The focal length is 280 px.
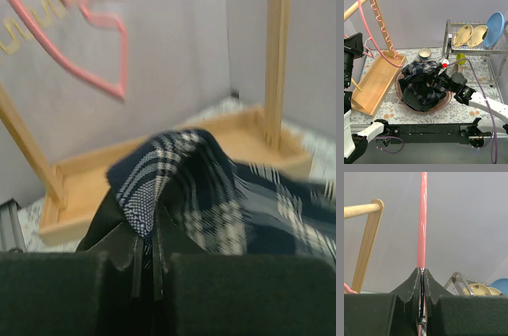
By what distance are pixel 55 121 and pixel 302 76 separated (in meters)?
0.620

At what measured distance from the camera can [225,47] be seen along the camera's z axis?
83.4 centimetres

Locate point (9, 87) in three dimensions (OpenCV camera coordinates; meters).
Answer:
(-0.345, -0.176, 0.577)

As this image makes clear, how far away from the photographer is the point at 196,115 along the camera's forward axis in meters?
0.895

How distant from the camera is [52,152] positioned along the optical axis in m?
0.699

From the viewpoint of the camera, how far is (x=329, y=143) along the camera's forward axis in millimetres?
657

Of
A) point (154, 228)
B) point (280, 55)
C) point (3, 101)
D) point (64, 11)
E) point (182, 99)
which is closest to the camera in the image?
point (154, 228)

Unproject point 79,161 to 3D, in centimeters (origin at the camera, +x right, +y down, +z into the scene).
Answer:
(-23.3, -1.8, 71.3)

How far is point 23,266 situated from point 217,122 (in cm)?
72.3

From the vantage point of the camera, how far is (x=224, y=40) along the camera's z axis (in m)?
0.819

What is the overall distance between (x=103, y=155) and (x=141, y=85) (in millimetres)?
216

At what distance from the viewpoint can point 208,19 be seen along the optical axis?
75.5 cm

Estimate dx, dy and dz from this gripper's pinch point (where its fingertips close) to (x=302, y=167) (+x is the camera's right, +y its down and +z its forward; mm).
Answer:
(282, -21, 421)

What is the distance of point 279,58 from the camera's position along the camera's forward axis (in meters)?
0.522

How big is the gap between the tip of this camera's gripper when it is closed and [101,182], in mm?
563

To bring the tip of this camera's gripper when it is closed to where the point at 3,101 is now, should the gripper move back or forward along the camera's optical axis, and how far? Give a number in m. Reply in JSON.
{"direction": "forward", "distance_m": 0.327}

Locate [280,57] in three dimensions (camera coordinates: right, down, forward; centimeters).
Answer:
(20.8, -20.4, 52.1)

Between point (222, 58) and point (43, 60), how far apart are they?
520 mm

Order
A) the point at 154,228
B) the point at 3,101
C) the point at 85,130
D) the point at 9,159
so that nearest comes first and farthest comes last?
the point at 154,228 → the point at 3,101 → the point at 9,159 → the point at 85,130

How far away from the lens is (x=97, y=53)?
0.643 m

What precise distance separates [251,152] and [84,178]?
1.403 feet

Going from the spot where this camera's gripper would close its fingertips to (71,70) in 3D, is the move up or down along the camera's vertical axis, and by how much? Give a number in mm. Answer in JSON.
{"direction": "up", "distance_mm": 241}

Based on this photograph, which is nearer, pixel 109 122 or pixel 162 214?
pixel 162 214

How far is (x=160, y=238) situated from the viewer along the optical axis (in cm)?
9.1

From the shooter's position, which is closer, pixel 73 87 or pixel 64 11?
pixel 64 11

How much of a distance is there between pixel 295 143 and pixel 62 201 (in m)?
0.533
